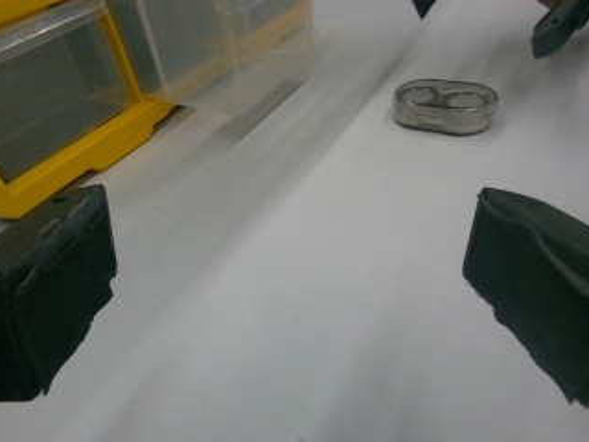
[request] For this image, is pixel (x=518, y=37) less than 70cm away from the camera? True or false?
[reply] True.
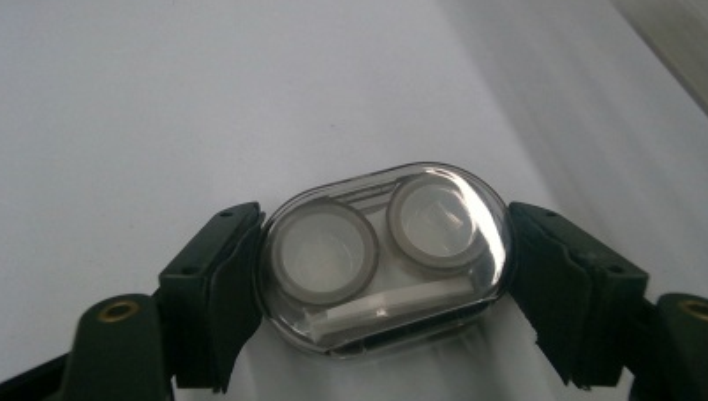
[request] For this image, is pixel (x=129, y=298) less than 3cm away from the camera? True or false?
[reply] False.
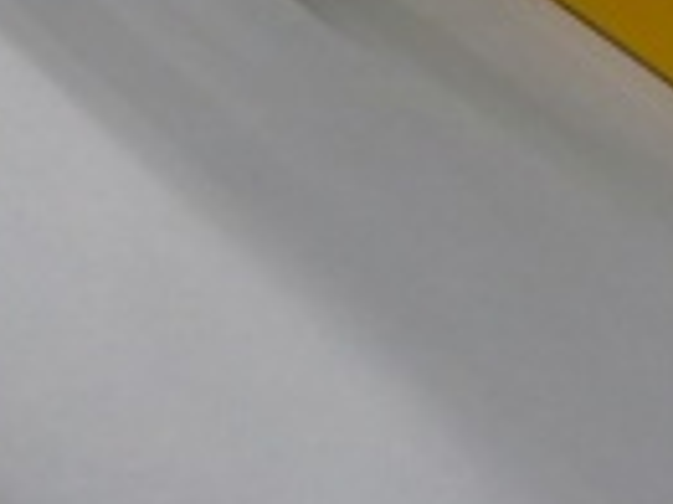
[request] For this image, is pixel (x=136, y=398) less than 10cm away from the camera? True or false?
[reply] False.
